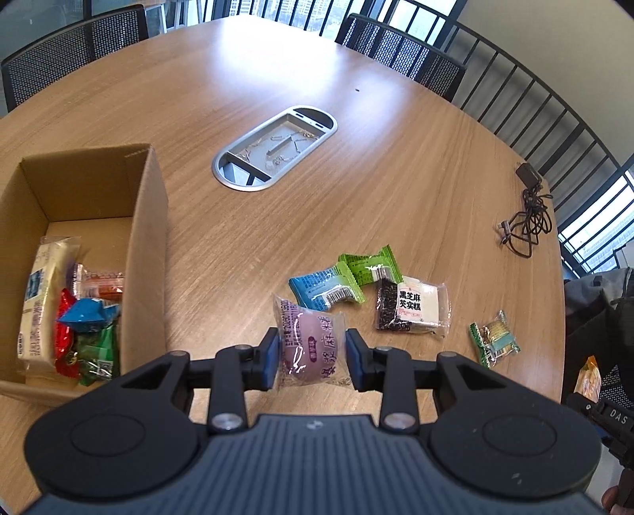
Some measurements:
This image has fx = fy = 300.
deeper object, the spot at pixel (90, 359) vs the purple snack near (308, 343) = spot at pixel (90, 359)
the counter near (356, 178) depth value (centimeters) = 40.3
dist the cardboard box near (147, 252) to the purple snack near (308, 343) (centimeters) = 13.8
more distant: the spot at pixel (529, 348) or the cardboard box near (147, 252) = spot at pixel (529, 348)
